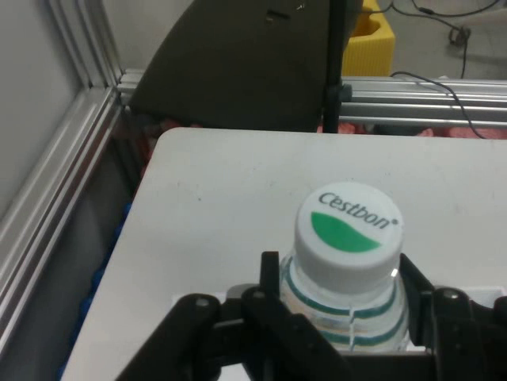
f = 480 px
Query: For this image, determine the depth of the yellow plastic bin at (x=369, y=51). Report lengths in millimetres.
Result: approximately 889 mm
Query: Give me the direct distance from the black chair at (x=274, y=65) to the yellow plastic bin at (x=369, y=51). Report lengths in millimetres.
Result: approximately 209 mm
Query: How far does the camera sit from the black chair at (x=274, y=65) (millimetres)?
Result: approximately 793 mm
